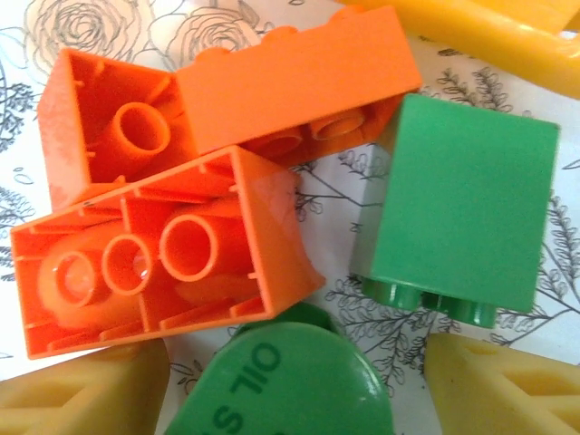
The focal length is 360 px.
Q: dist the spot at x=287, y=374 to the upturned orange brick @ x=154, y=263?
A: 3.5 cm.
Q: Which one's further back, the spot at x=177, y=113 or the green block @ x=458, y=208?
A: The spot at x=177, y=113.
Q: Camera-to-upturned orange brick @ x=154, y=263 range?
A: 7.2 cm.
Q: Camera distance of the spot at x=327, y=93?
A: 7.1 cm.
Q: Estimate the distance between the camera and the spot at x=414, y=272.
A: 6.7 cm.
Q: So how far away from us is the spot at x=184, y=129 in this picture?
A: 8.9 cm.
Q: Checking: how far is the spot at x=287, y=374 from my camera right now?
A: 6.5 cm.
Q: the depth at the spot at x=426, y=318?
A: 9.7 cm.
